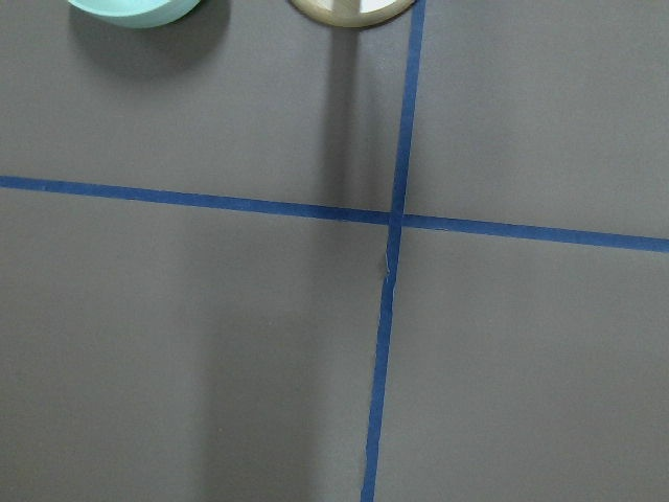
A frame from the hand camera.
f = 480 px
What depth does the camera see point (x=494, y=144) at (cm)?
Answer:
37.3 centimeters
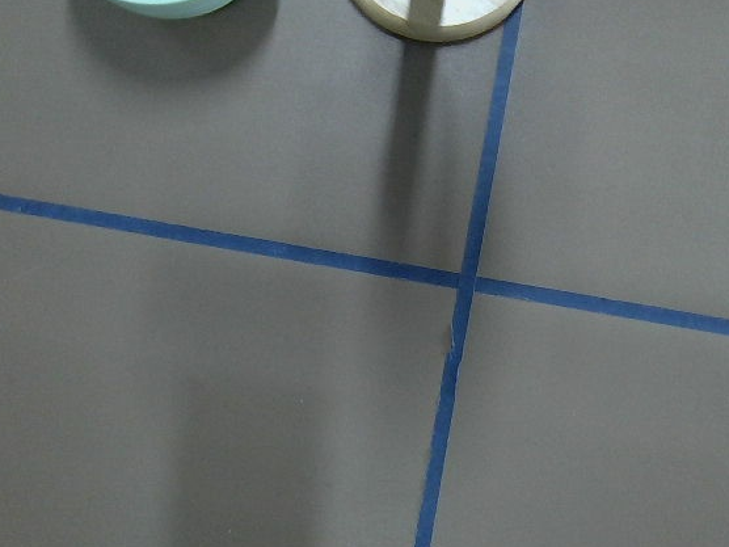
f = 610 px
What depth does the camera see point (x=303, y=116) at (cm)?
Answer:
39.1 centimeters
